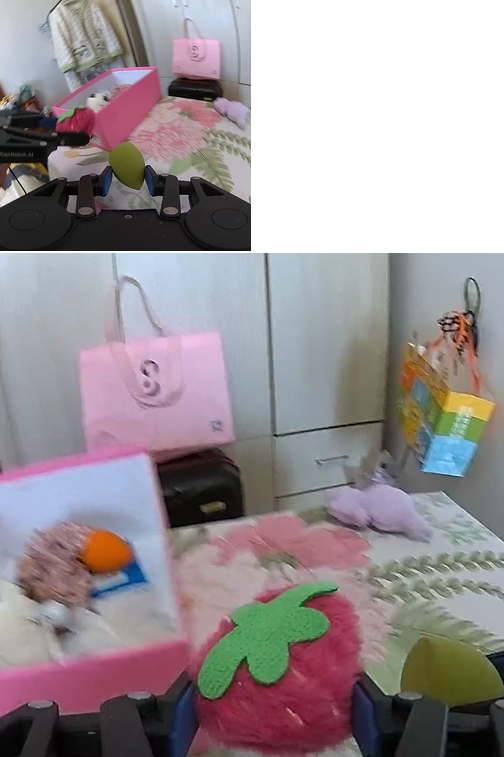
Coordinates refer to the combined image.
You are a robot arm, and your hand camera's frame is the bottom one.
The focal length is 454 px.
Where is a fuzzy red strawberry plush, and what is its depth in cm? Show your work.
Location: (277, 662)
Edge pixels: (194, 671), (360, 667)
Size in pixels = √((360 - 194)² + (671 - 667)²) = 166 px
Actual size ≈ 5.1 cm
Distance = focal length × actual size / size in pixels = 454 × 5.1 / 166 = 13.9 cm
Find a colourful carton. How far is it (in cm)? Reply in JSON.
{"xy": [447, 426], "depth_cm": 81.7}
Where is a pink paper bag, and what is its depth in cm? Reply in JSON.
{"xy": [156, 389], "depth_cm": 87.9}
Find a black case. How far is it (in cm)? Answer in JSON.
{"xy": [201, 486], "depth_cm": 92.5}
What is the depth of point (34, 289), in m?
0.743
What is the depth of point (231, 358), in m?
1.005
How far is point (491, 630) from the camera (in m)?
0.367
